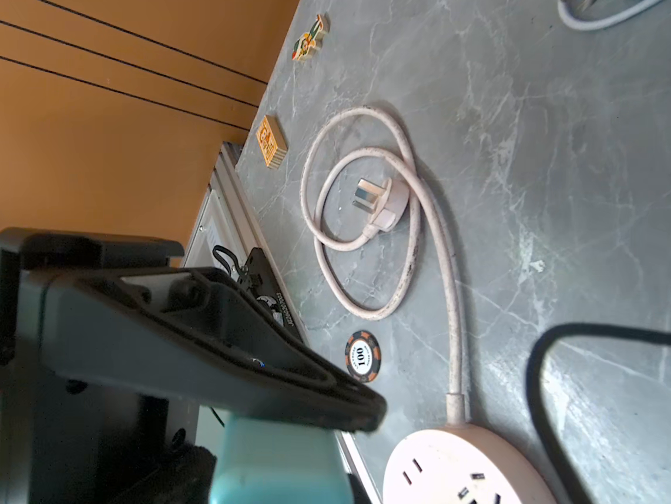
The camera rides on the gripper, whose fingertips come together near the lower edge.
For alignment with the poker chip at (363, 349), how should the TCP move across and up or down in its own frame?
It's 2.7 in to the right and 4.5 in down.
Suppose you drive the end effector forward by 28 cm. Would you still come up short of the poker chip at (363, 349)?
No
